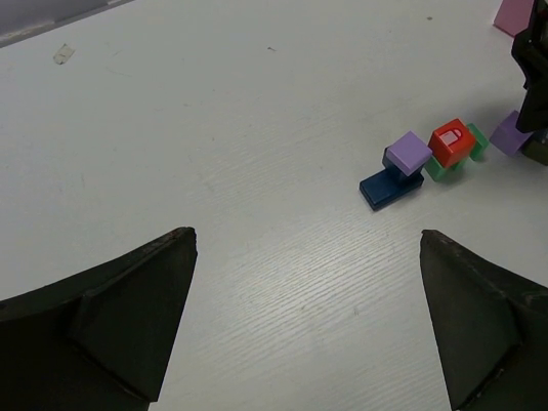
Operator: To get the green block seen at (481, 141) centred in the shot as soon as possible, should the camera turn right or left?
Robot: right
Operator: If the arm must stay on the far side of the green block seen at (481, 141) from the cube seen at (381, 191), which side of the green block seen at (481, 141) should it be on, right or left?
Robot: right
